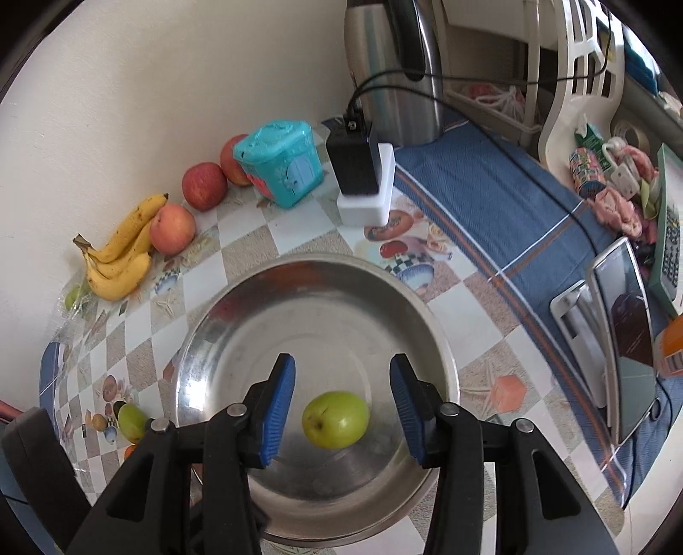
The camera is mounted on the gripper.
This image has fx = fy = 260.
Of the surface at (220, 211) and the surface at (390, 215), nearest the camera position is the surface at (390, 215).
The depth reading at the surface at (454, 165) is 28.2 cm.
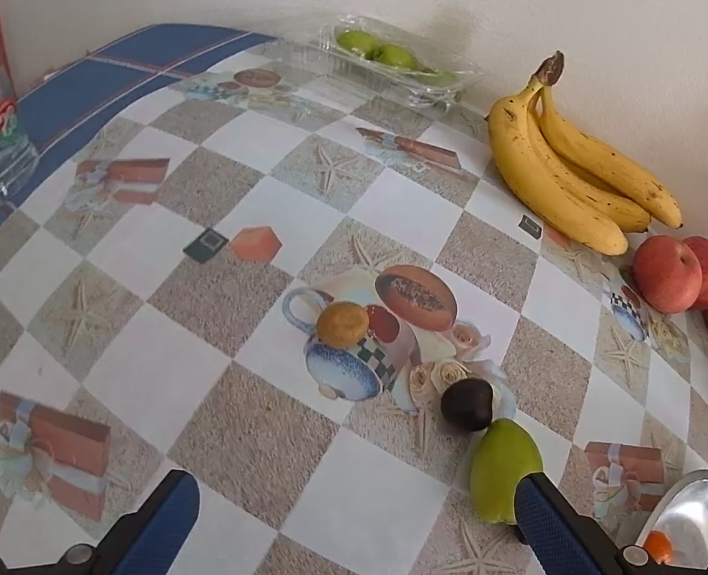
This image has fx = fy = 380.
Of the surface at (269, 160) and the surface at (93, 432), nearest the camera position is the surface at (93, 432).
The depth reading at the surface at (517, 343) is 22.8 cm.
